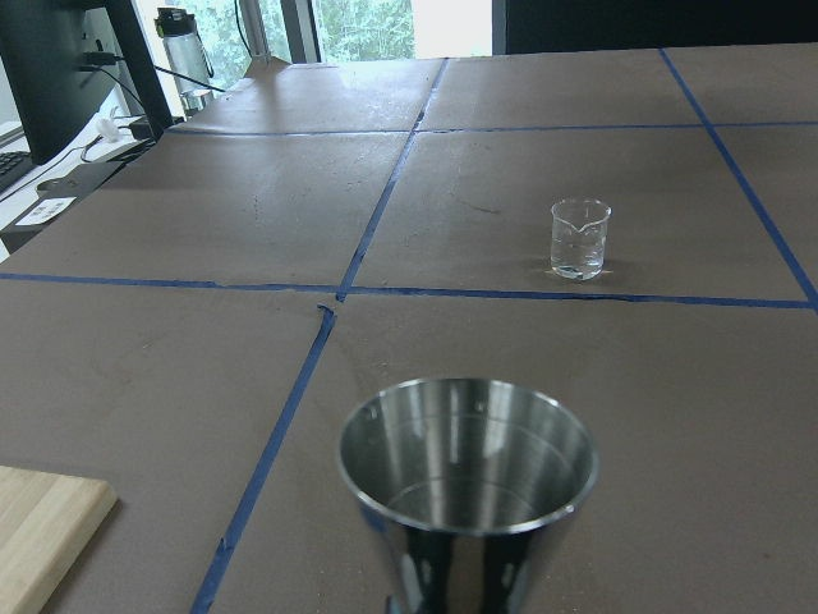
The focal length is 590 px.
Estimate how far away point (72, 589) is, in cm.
33.4
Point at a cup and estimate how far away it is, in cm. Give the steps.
Pixel: (583, 255)
Opposite edges: (552, 238), (605, 238)
Apparent span = 605 - 552 = 53 px
Physical span: about 4.4 cm
Depth = focal length * physical span / apparent span = 590 * 4.4 / 53 = 49.0 cm
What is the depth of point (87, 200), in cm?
76.7
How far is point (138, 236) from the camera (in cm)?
67.3
